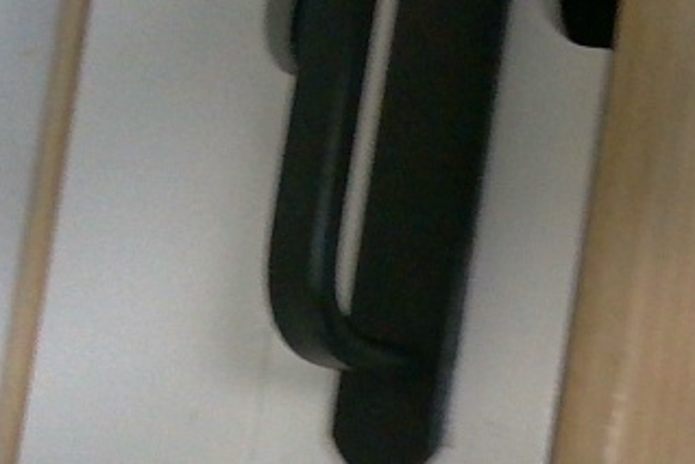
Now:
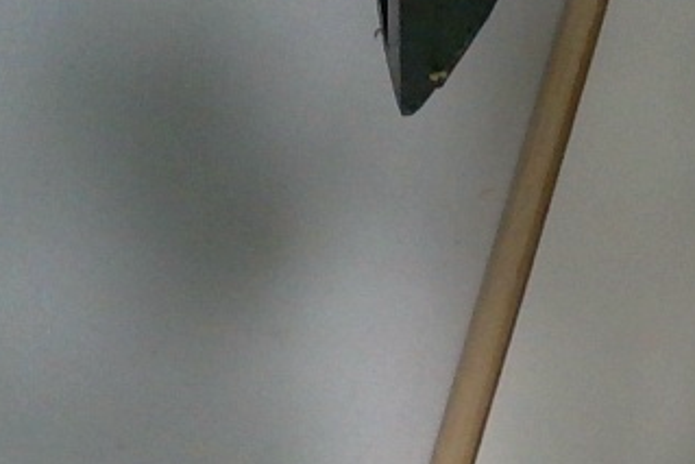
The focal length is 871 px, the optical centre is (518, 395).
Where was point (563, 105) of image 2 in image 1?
out of view
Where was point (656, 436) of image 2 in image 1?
[161, 219]
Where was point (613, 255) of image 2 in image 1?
[128, 91]
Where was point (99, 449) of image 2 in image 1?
out of view
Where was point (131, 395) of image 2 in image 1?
out of view
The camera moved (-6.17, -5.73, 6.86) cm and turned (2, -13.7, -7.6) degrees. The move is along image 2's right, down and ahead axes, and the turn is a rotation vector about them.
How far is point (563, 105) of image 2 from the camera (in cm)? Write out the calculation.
Match in image 1: out of view, so can't triangulate
Estimated depth ≈ 23.1 cm
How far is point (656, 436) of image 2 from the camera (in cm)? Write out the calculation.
Match in image 1: (161, 219)
Lens distortion: small
Corrected for the turn = (161, 219) rotated by (-2, 13.7, 7.6) degrees = (410, 231)
Shift in x = 410 - 656 = -246 px
Pixels from centre = 410 - 518 = -108 px
Depth = (focal length · move right - pixels from centre · move ahead) / shift = (871 · (-6.17) - (-108) · 6.86) / (-246) = (-5374.07 - (-740.88)) / (-246) = -4633.19 / (-246) = 18.8 cm
